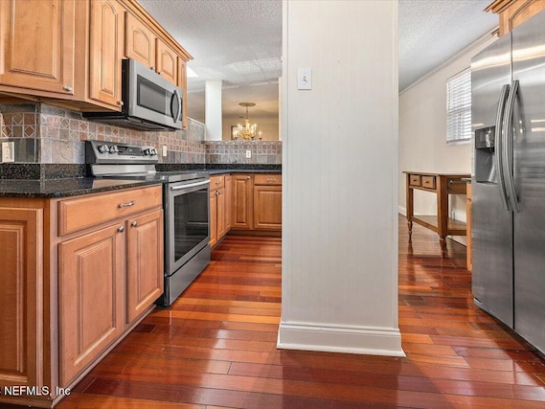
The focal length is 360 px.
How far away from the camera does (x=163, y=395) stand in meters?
1.46

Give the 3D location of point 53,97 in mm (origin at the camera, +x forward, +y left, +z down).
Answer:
(1897, 1165, -570)

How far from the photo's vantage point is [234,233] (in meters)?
4.94

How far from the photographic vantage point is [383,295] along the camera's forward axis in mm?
1806

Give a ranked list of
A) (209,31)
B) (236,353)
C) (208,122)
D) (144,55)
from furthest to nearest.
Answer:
(208,122) > (209,31) > (144,55) > (236,353)

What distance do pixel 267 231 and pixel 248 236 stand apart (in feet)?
0.91

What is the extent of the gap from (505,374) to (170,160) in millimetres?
3445

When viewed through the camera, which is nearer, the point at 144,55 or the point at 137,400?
the point at 137,400

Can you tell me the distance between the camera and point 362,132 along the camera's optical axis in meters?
1.78

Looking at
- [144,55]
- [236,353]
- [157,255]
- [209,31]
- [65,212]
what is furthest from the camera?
[209,31]

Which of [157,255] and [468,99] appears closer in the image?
[157,255]

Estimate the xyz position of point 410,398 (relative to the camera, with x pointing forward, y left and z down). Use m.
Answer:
(1.44, -0.55, 0.78)

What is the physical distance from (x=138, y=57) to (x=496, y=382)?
292 cm

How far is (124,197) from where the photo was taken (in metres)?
1.78

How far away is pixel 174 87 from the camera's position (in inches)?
128

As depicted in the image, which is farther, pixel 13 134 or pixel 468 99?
pixel 468 99

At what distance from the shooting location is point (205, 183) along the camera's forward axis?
3.17 metres

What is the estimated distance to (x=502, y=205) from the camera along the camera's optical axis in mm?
2023

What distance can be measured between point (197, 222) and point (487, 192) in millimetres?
2127

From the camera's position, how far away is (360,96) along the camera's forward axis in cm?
177

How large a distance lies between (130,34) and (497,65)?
2.37 metres

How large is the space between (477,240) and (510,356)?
2.54ft

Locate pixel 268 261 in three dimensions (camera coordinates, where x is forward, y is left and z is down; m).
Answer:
(3.56, 0.04, 0.57)
